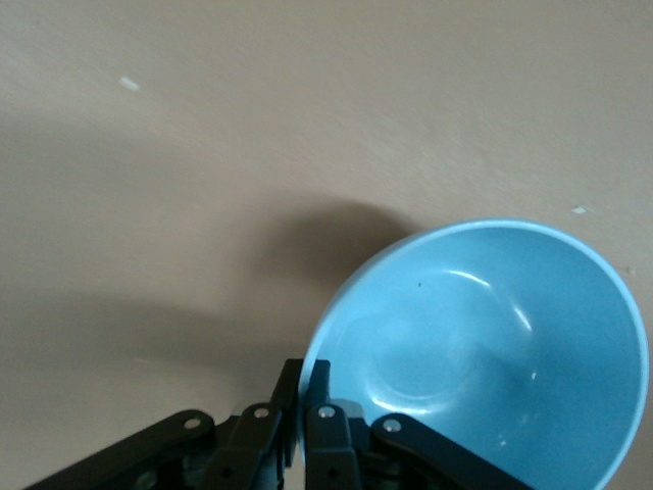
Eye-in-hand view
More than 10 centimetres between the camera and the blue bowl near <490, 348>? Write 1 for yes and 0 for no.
1
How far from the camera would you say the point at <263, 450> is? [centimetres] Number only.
9.7
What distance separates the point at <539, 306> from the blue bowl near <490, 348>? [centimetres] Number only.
3.1
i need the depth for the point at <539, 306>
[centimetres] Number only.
17.7
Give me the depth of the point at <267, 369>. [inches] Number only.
8.0
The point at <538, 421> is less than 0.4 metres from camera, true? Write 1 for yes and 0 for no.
1
